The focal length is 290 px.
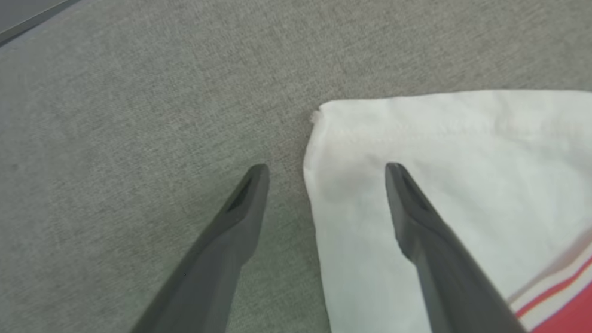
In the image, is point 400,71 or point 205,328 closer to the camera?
point 205,328

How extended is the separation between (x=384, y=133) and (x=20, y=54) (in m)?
0.149

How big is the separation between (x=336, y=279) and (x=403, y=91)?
79mm

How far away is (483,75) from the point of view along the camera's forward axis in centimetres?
11.2

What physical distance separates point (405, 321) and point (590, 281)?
0.087 metres

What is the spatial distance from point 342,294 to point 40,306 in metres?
0.118

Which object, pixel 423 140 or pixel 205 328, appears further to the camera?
pixel 423 140

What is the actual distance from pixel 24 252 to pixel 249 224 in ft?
0.322

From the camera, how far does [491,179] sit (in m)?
0.111

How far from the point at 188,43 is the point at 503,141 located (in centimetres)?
13.1

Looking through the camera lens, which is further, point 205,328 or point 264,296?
point 264,296

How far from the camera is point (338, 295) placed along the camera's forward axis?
0.116 m

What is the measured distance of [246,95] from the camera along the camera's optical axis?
113 mm

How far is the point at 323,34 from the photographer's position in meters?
0.113

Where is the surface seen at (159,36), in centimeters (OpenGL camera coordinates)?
(-5.3, 5.1, -11.5)

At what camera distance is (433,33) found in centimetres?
11.2

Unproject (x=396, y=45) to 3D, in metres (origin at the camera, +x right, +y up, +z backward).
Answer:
(0.041, 0.049, -0.112)

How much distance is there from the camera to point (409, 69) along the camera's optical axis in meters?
0.112

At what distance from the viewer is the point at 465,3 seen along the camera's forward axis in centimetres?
11.2

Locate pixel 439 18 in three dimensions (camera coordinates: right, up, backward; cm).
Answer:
(5.9, 6.1, -11.2)

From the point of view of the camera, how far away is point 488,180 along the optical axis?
111 mm
